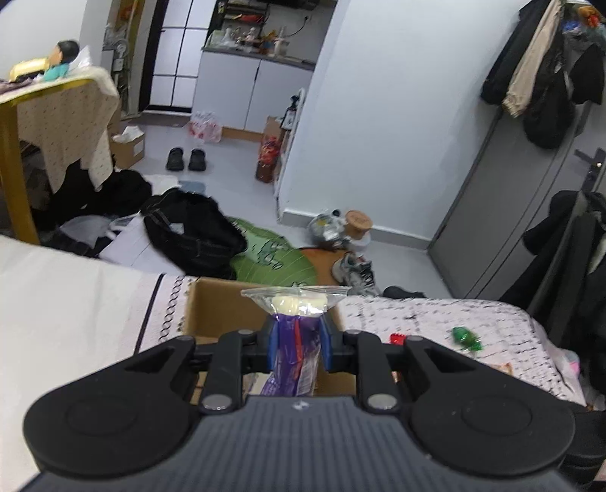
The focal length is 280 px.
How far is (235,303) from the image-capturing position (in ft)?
0.984

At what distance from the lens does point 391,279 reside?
1.338 m

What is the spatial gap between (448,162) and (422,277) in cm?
63.5

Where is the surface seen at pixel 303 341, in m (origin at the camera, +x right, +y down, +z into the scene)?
(0.001, 0.044, 0.135)

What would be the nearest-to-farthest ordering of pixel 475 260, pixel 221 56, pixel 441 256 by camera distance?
pixel 475 260
pixel 441 256
pixel 221 56

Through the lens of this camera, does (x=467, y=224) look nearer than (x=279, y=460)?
No

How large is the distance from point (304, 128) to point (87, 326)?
1.179 metres

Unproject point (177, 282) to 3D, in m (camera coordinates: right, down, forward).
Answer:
(-0.179, 0.043, 0.385)

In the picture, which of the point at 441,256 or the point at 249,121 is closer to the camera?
the point at 441,256

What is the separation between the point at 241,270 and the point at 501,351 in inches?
36.37

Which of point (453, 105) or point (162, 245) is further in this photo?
point (453, 105)

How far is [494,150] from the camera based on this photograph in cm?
114.1

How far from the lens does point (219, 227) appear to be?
3.406 ft

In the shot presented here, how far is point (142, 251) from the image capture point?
832 millimetres

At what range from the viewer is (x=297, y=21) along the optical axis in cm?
199.4

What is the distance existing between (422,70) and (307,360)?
132.7cm

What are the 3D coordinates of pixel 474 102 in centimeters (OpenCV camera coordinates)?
(86.1, -74.4, 105.6)

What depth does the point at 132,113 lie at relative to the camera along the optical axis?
2265 mm

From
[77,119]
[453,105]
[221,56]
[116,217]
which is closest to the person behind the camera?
[77,119]

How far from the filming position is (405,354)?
92 millimetres

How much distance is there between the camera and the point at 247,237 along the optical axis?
1.267 meters

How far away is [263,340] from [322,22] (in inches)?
114.84

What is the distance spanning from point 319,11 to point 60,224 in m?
2.681
